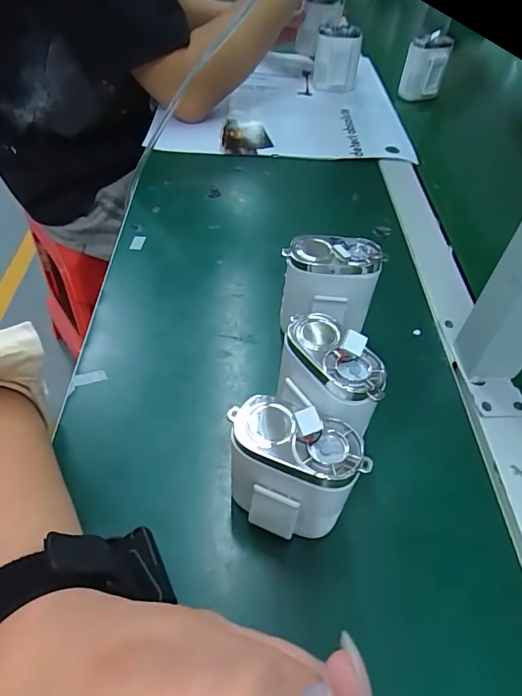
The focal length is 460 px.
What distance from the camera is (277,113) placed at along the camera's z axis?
2.277 feet

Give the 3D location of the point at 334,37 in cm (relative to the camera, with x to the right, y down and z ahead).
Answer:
(10.4, -44.4, 65.1)

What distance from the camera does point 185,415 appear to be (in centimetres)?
32.8

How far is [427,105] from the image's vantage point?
2.408 ft

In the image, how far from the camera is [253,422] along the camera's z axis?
9.26 inches

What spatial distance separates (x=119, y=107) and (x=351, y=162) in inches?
14.48

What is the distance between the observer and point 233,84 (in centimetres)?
62.4

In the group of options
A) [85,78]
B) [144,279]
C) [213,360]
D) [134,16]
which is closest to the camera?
[213,360]

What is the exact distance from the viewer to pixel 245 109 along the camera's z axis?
2.153ft

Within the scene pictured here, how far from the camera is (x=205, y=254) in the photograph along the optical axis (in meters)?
0.481

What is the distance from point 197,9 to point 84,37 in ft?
0.904

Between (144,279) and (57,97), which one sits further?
(57,97)

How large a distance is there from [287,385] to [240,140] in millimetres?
449

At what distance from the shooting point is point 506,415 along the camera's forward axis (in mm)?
334

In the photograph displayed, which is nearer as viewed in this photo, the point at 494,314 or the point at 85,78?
the point at 494,314

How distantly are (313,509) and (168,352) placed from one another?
18.6 cm

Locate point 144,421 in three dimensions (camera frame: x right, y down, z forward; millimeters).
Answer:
(-84, 53, 327)

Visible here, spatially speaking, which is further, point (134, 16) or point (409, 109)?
point (409, 109)

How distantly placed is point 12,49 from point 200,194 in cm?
39.3

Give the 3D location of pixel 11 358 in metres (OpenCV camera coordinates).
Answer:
(-0.141, 0.006, 0.258)

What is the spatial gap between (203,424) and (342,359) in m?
0.116

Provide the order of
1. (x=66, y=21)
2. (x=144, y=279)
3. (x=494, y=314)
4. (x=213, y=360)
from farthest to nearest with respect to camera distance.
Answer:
(x=66, y=21) → (x=144, y=279) → (x=213, y=360) → (x=494, y=314)

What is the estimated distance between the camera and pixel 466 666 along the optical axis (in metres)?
0.238
